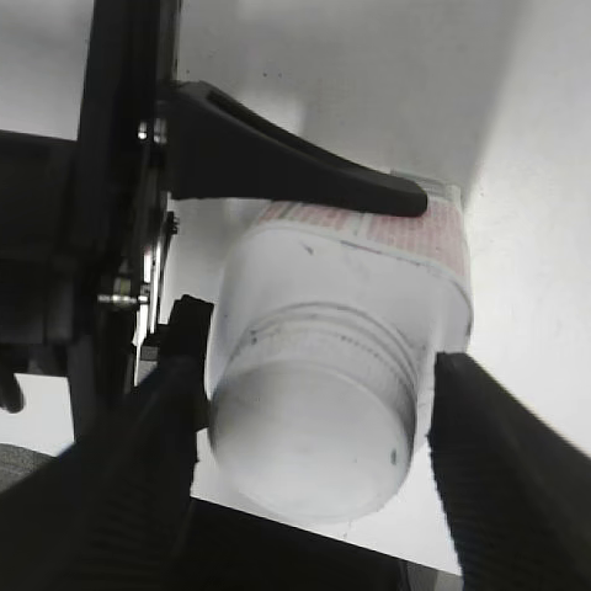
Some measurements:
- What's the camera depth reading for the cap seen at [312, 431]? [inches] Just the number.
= 4.1
